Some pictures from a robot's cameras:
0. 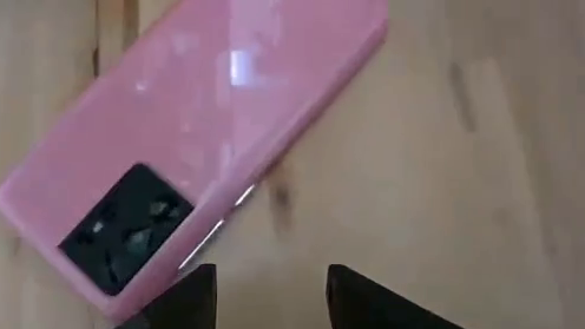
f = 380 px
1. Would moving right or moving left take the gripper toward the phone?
left
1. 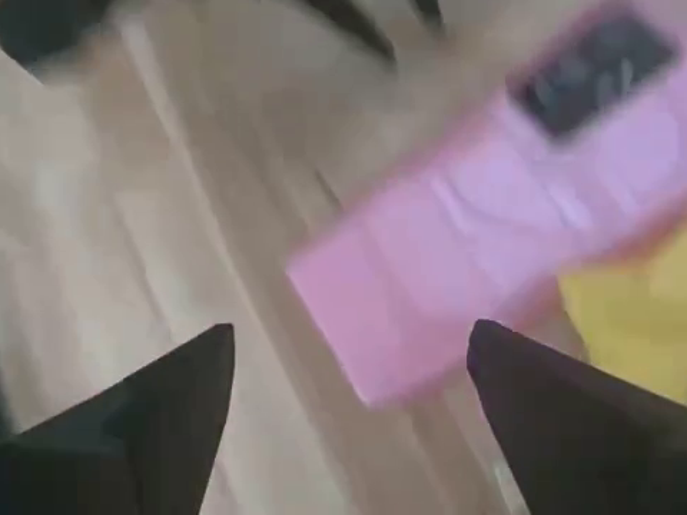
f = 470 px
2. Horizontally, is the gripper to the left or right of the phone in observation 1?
left
